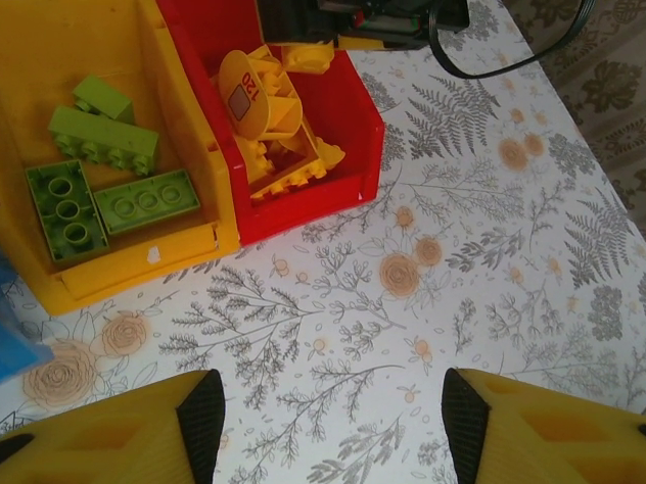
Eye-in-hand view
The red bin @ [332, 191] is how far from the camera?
30.1 cm.
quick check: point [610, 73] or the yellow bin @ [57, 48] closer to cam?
The yellow bin @ [57, 48].
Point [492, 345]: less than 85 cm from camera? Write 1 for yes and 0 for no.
1
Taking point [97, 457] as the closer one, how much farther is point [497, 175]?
37.2 cm.
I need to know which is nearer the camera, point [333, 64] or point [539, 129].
Point [333, 64].
